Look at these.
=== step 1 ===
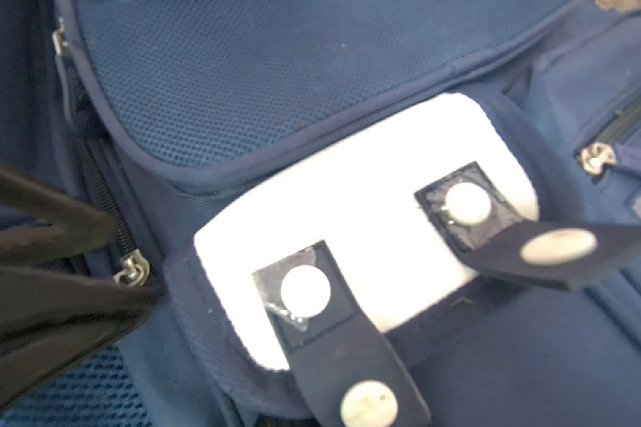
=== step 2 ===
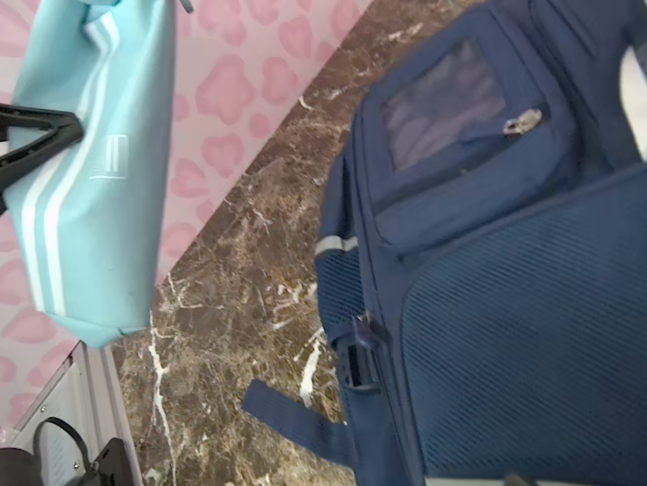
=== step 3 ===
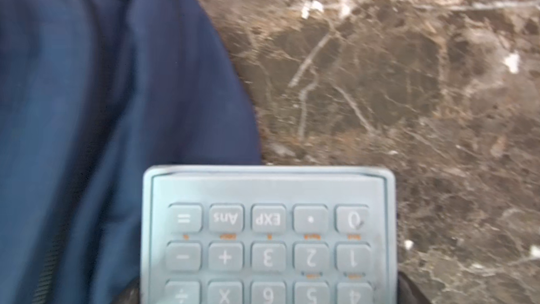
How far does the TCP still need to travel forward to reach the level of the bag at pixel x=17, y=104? 4 centimetres
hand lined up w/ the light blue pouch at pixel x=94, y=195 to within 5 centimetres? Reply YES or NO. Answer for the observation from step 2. NO
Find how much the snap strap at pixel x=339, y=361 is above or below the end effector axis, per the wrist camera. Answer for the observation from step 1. Up by 3 centimetres
